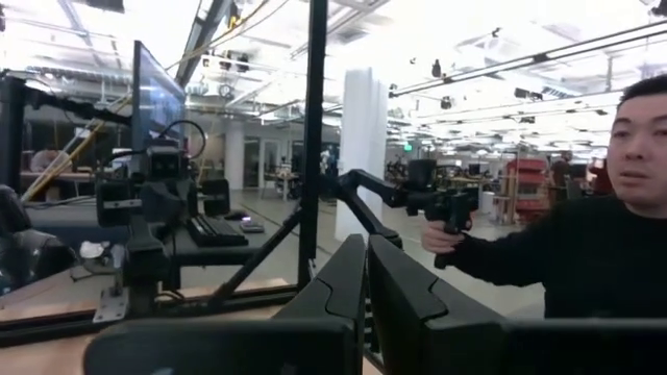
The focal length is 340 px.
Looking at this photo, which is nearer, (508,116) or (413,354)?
(413,354)

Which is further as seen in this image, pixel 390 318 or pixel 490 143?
pixel 490 143

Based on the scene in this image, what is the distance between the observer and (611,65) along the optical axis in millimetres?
4119

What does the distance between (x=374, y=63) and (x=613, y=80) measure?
3.064m

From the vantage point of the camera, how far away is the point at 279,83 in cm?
454.9

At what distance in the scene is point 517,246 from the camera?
2.435 ft

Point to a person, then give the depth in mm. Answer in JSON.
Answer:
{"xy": [615, 229], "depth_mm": 619}

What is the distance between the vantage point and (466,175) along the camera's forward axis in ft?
16.040

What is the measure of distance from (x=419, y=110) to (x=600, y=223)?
4515mm

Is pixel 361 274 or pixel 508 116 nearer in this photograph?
pixel 361 274

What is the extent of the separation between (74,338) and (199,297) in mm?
229

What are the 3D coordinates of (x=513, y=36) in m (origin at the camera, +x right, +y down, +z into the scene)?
(1.999, -1.739, 3.784)

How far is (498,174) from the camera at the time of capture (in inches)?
184.68

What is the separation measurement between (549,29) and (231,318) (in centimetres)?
436.7

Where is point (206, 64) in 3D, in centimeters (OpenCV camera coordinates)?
(-166.6, -162.7, 431.4)

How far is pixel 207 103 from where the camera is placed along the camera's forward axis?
444.3 cm

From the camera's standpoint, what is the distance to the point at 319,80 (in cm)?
76.1

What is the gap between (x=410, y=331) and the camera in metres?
0.065
